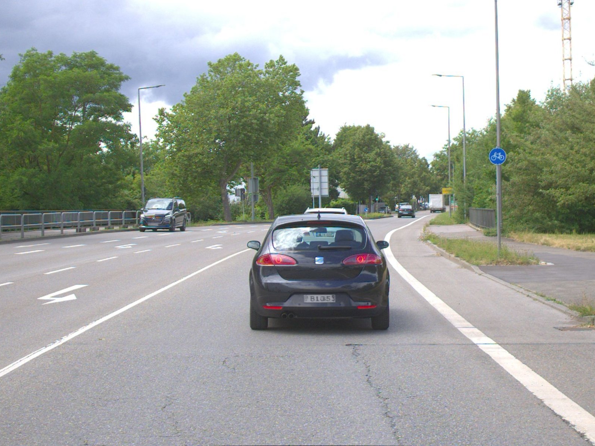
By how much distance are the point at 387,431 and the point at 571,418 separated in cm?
146

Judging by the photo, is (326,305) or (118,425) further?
(326,305)

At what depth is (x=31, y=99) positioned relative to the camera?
7836 cm

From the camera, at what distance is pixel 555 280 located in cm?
2571

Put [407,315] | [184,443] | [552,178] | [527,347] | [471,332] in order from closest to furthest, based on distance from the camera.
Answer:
[184,443] < [527,347] < [471,332] < [407,315] < [552,178]

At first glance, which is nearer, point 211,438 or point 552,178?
point 211,438

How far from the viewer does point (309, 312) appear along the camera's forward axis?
48.0ft

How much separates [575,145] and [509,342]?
31294 millimetres

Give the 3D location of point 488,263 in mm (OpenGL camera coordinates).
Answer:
(4561, -955, -30399)

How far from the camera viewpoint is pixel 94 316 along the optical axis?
1803 cm

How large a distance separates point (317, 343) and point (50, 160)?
67200 mm

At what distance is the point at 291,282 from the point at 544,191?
130 feet

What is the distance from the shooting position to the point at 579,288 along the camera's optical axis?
2305 centimetres

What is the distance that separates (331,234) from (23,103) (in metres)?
64.4

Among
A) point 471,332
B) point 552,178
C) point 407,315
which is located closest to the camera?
point 471,332

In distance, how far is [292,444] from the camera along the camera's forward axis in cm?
822

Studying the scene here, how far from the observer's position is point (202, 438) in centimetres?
857

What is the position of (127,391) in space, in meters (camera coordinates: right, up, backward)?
(-1.42, -1.40, -10.64)

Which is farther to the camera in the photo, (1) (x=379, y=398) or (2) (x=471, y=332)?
(2) (x=471, y=332)

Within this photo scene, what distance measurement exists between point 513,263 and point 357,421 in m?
21.7

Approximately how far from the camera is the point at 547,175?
51.9 meters

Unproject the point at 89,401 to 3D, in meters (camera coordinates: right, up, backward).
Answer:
(-1.64, -1.41, -10.09)

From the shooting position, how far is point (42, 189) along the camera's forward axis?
78012mm
